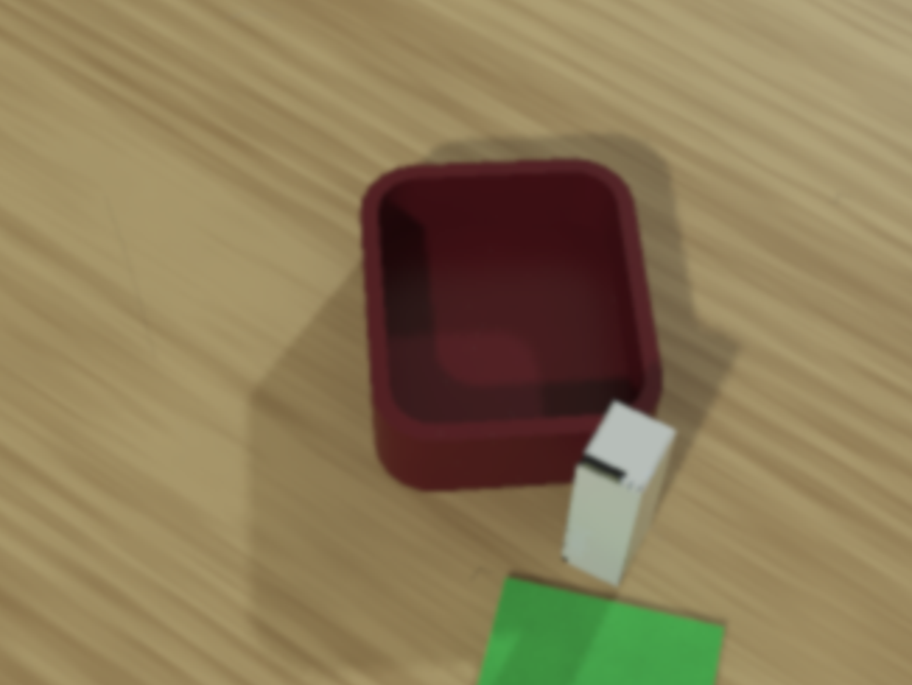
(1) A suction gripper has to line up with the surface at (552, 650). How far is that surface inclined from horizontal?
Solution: 0 deg
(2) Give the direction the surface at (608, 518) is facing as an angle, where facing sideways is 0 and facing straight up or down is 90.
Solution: 0 deg
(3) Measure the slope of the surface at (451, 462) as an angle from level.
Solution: 90 deg
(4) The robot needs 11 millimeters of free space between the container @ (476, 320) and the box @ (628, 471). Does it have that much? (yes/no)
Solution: No
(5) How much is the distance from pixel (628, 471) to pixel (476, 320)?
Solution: 89 millimeters
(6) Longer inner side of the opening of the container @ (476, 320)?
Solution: 74 millimeters
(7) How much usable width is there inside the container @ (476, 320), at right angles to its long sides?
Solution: 62 millimeters
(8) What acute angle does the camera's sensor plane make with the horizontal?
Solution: 33 deg
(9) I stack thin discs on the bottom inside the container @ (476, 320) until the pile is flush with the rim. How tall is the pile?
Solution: 22 millimeters
